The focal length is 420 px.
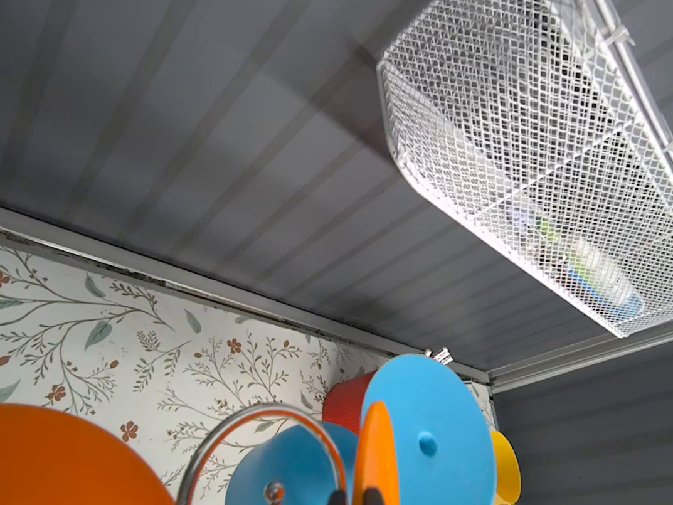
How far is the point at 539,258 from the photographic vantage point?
0.314 meters

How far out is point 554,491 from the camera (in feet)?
2.634

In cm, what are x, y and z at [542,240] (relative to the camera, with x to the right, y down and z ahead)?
(15.7, -0.8, 31.4)

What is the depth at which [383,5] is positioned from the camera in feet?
0.965

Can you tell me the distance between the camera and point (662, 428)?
0.711 m

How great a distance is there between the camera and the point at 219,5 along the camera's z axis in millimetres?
292

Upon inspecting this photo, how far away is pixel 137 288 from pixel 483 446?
0.402 m

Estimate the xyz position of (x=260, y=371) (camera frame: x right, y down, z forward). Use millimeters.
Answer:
(-95, 142, 534)

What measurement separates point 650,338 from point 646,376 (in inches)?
2.59

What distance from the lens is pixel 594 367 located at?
32.45 inches

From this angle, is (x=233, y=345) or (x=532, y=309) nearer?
(x=233, y=345)

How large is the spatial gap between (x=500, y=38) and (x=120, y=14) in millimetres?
252

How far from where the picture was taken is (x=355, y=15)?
0.981ft

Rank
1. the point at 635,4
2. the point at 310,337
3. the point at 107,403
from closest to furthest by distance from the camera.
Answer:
the point at 635,4, the point at 107,403, the point at 310,337

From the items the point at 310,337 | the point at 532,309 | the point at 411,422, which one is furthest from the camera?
the point at 532,309

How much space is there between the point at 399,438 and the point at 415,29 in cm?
22.3

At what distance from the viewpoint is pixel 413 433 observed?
184 millimetres

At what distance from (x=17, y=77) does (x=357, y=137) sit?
0.263m

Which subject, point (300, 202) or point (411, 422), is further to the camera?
point (300, 202)

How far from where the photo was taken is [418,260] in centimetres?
56.0

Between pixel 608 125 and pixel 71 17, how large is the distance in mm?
335

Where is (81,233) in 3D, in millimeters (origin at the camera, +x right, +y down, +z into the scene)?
(-285, -18, 487)

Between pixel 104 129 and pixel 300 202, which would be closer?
pixel 104 129
